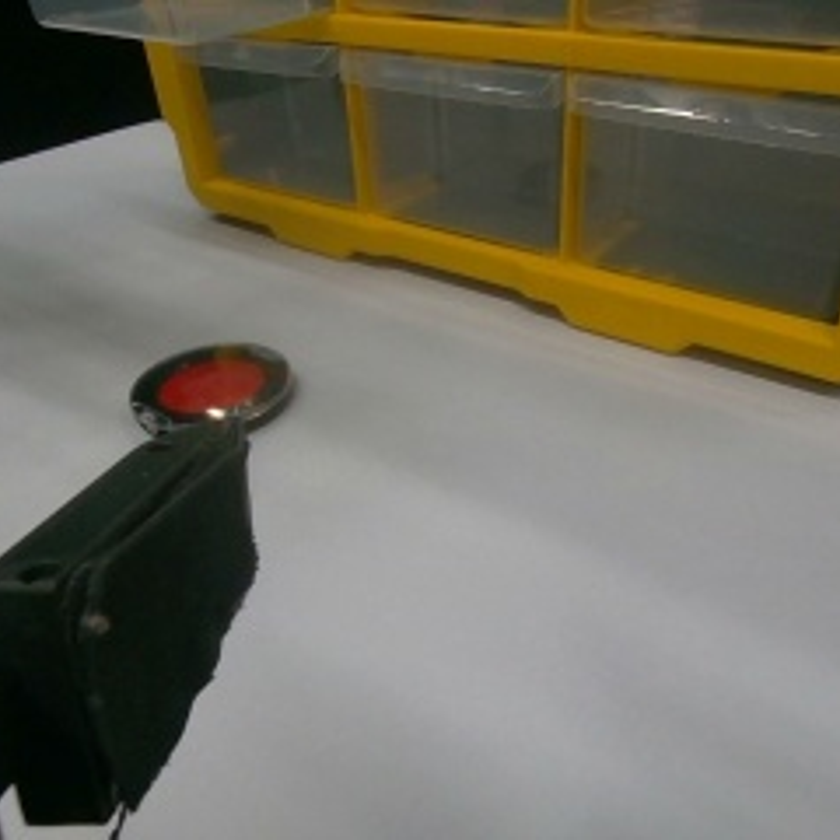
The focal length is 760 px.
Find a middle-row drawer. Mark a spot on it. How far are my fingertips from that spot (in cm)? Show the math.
Where the fingertips would meet: pixel (552, 463), depth ≈ 11.2 cm
Middle-row drawer: pixel (719, 176), depth ≈ 28.6 cm
Forward = object depth - fingertip depth = 28.6 - 11.2 = 17.4 cm
Right of the fingertips ≈ 7.7 cm
Down from the fingertips ≈ -9.8 cm
Straight-line distance = √(forward² + right² + down²) = √(17.4² + 7.7² + (-9.8)²) = 21.4 cm
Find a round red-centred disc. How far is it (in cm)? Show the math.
Location: (229, 379)
Edge pixels: (134, 392), (291, 381)
Apparent span = √((291 - 134)² + (392 - 381)²) = 157 px
Physical span ≈ 6.1 cm
Depth = focal length · physical span / apparent span = 760 · 6.1 / 157 = 29.5 cm
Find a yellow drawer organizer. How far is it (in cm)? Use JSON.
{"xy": [589, 82], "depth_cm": 29.1}
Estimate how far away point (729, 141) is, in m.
0.28
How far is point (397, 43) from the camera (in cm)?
33.1
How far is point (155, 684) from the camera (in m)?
0.07
